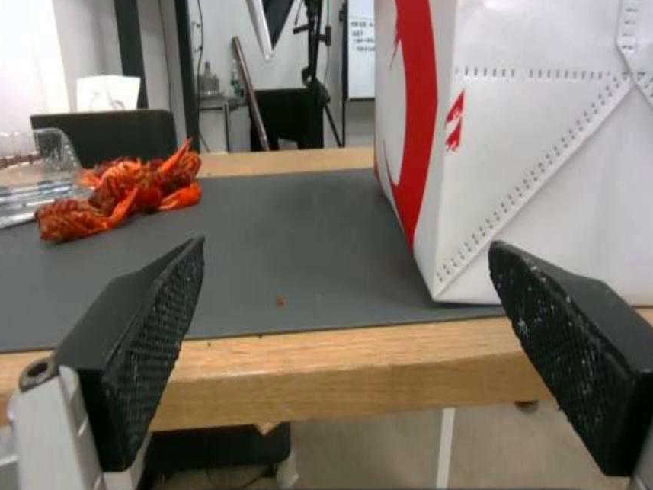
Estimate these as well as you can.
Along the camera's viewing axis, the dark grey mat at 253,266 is 28 centimetres out.
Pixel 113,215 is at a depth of 37 centimetres.
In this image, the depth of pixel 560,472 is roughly 116 centimetres.
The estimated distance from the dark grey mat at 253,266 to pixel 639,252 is 23 centimetres.
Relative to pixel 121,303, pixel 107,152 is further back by 61 centimetres.
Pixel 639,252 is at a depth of 19 centimetres.
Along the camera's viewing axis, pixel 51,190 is 46 centimetres out.
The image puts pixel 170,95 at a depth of 124 centimetres.
